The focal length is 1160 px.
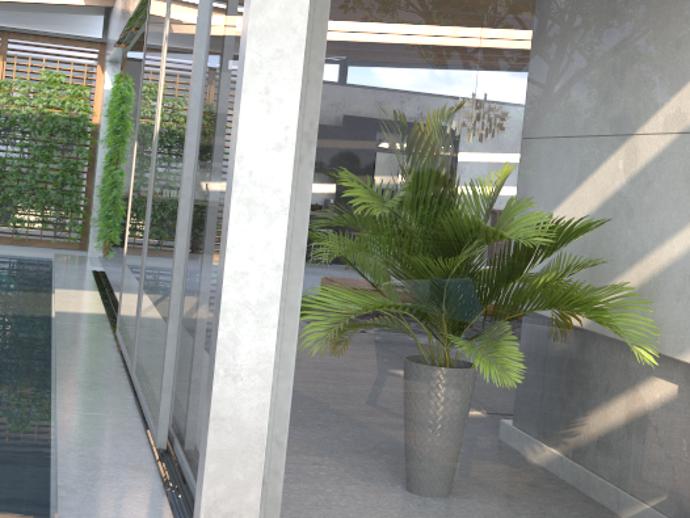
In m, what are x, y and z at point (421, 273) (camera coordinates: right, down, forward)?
(0.28, 0.05, 4.24)

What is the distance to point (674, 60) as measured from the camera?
442 cm

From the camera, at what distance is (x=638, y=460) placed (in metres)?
4.52

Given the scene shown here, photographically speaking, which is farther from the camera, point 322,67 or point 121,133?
point 121,133

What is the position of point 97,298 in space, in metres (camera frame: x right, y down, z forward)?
(-2.43, 0.38, 11.42)

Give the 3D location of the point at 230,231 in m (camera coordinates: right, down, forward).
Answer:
(-0.40, -0.10, 4.00)

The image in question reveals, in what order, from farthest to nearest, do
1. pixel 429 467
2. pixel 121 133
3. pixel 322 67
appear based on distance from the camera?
1. pixel 121 133
2. pixel 429 467
3. pixel 322 67

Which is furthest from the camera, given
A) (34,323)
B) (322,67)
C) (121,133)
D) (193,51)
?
(121,133)

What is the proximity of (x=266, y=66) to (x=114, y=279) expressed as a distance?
9676 millimetres

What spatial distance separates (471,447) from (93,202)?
12.6 meters

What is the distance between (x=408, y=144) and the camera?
4.18 m

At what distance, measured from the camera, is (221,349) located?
13.2ft

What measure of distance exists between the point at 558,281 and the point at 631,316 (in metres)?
0.33

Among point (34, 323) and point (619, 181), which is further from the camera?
point (34, 323)

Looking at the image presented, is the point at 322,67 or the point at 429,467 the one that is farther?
the point at 429,467

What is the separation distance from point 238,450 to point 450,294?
0.95 metres

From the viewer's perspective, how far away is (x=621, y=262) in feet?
14.5

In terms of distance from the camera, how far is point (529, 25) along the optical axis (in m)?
4.26

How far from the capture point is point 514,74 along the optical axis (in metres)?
4.26

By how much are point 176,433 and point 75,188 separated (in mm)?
11738

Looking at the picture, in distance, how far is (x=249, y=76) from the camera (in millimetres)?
3968

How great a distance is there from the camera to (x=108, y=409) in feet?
21.0

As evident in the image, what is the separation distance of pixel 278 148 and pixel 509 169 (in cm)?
88
